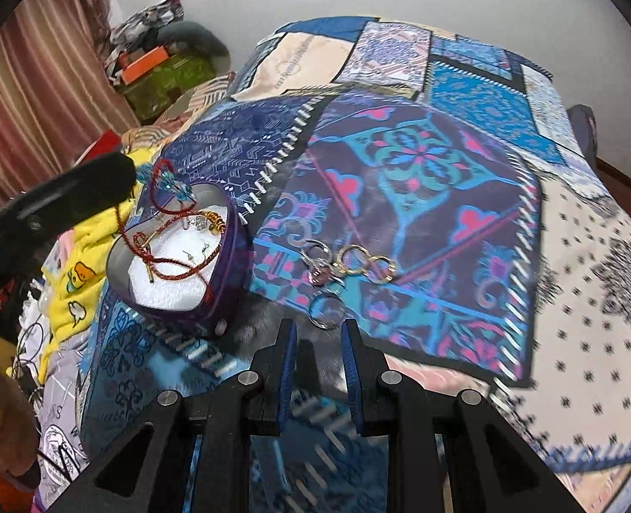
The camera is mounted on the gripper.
Query: Is pixel <141, 211> less than 9 cm from the camera?
Result: no
Query: Range to pixel <204, 134>? Use cm. Just the number.
Result: 25.2
Query: Tell me whether pixel <408, 262> is closer to the camera than pixel <322, 168>.
Result: yes
Query: Checking: how far is pixel <204, 134> from pixel <244, 309>? Use cm. Just the number.
Result: 21.1
Query: quick q: pixel <244, 309> under 6.8 cm from the cam?
Result: no
Query: Which of these is closer to the viewer: pixel <141, 111> or the patchwork cloth at <429, 161>?
Result: patchwork cloth at <429, 161>
Query: Say the depth of pixel <471, 109>. Use cm. Just the number.
Result: 32.7
